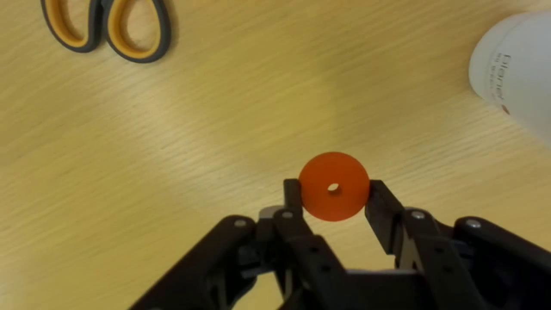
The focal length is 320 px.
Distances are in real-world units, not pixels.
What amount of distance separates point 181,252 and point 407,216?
220 mm

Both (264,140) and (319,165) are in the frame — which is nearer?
(319,165)

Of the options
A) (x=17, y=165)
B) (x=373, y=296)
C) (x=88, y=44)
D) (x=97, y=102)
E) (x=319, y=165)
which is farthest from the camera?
(x=17, y=165)

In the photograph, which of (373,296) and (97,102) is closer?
(373,296)

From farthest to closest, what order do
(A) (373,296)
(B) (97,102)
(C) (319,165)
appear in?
(B) (97,102), (C) (319,165), (A) (373,296)

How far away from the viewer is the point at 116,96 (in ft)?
0.734

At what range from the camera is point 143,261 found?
0.288 metres

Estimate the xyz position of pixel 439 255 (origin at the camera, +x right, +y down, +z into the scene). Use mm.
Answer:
(49, 29, 94)

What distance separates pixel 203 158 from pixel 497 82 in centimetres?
19.7

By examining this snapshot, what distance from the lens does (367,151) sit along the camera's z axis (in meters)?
0.242

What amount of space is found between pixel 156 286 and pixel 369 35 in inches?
7.43

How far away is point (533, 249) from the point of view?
103 millimetres

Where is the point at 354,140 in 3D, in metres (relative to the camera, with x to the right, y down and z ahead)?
(0.059, -0.012, 0.238)

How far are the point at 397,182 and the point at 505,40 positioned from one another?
4.71 inches

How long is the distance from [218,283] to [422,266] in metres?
0.060

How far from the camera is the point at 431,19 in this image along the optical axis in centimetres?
20.0

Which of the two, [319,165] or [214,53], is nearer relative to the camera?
[319,165]

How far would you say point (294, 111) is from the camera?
22.9 cm

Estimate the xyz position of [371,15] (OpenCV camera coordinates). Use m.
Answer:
(0.060, -0.090, 0.199)

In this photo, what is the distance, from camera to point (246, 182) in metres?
0.254

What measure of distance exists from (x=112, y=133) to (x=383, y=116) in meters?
0.202

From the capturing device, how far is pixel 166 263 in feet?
0.949

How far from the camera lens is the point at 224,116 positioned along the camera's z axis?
231mm
